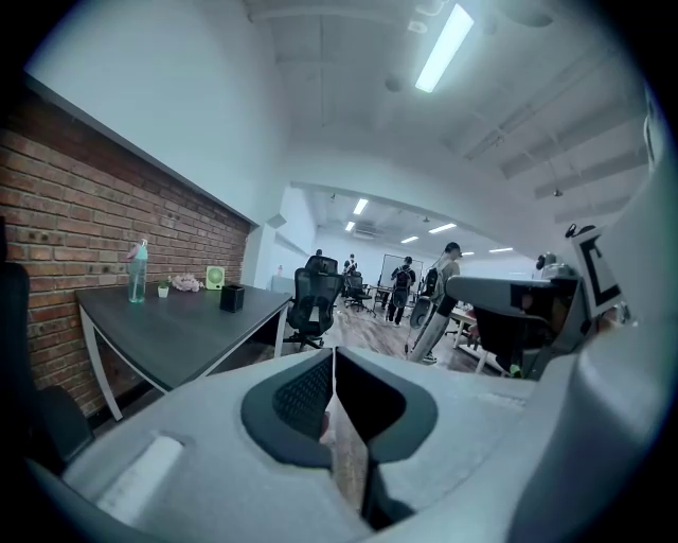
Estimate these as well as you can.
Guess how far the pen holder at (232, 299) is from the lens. 0.70 m
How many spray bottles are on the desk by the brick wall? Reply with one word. One
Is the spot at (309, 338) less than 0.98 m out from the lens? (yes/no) no
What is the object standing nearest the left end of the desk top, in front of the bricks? It is a spray bottle.
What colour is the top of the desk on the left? The desk top is dark grey.
